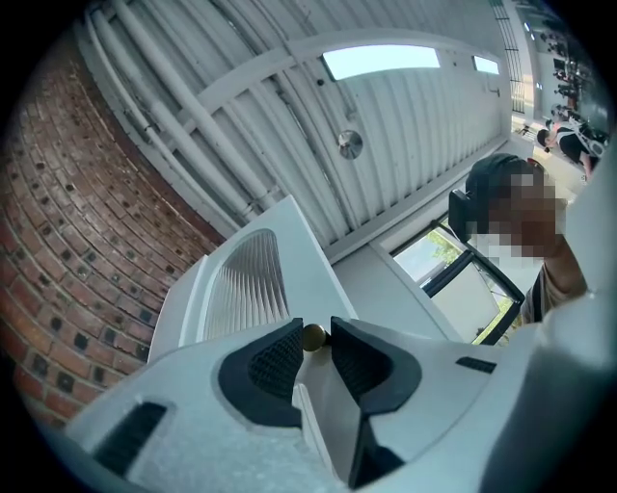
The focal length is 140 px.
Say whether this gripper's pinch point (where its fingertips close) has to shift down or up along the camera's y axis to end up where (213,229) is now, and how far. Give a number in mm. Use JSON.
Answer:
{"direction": "up", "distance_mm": 171}

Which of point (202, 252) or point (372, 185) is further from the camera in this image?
point (372, 185)

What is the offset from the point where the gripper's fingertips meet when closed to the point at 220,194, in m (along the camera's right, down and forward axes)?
(-0.585, -0.382, 0.688)

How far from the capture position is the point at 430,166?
4.938 feet

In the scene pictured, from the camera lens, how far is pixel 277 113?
89.0 cm

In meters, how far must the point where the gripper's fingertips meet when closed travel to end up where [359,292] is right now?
1.41

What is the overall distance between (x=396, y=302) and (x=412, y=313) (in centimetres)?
16.3

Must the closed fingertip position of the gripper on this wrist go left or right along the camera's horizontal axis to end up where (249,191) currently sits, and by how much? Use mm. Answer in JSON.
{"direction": "left", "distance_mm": 411}

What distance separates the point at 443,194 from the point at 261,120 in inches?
92.13

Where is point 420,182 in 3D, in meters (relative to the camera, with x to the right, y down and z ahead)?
(1.478, -0.870, 1.625)

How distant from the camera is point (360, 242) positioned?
1647 mm

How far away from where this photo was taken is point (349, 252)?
1.69m

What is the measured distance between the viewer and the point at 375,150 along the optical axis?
125.9cm

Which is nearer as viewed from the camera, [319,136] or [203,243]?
[203,243]

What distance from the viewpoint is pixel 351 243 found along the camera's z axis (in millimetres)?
1668

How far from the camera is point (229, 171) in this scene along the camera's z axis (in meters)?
0.79

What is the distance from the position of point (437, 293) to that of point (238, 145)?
231.7 centimetres

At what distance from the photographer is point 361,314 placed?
1.23 metres

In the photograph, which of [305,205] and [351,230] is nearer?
[305,205]

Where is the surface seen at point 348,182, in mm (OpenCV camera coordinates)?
(374, -660, 1413)

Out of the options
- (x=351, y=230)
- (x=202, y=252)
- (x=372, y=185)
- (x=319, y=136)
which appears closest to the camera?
(x=202, y=252)

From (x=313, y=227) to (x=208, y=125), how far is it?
1.29 m

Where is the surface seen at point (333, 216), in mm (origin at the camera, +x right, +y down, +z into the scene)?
(233, -336, 1601)

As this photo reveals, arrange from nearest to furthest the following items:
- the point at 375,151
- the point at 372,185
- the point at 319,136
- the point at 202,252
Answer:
1. the point at 202,252
2. the point at 319,136
3. the point at 375,151
4. the point at 372,185

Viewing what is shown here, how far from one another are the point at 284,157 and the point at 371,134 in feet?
2.87

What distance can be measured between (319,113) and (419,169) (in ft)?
4.74

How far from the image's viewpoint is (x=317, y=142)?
1.10 metres
